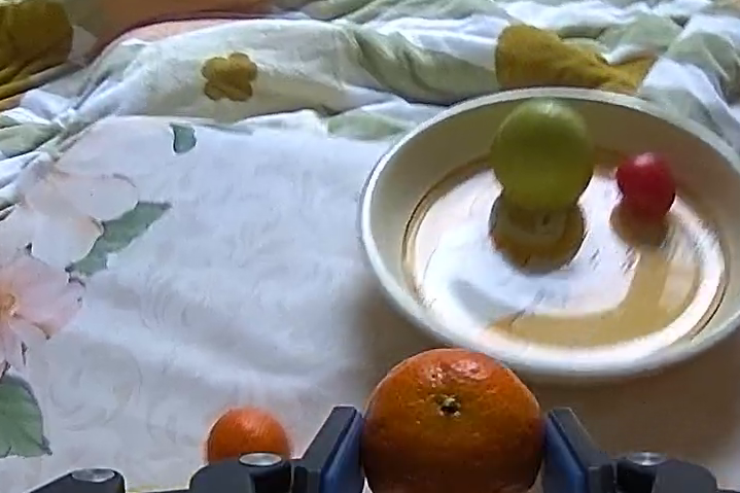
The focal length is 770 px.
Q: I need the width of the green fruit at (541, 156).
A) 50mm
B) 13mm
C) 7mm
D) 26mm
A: A
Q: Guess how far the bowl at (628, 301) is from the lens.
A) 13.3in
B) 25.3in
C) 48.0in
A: A
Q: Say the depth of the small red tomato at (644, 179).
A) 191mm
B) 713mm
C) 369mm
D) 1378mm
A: C
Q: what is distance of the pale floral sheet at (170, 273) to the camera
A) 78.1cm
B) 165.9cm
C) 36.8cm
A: C
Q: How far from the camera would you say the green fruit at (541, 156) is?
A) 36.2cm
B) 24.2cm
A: A
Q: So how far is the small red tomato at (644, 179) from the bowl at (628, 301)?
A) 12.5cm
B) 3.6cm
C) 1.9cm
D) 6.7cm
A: D
